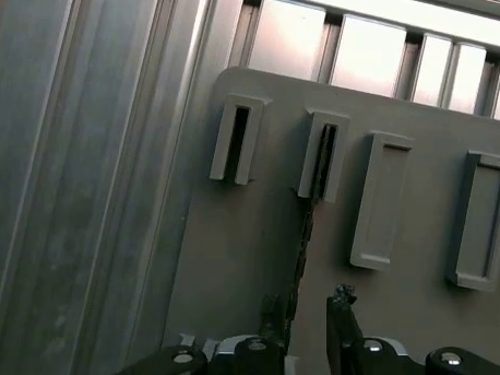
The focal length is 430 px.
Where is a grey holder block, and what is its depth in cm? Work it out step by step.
Location: (484, 212)
Edges: (469, 288), (494, 155)
Size in pixels = sqrt((494 - 469)^2 + (288 - 155)^2) = 135 px
Physical size: about 5.9 cm
Distance = focal length * physical size / size in pixels = 430 * 5.9 / 135 = 18.8 cm
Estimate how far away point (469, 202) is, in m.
0.189
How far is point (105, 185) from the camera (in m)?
0.201
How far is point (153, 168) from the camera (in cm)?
20.2
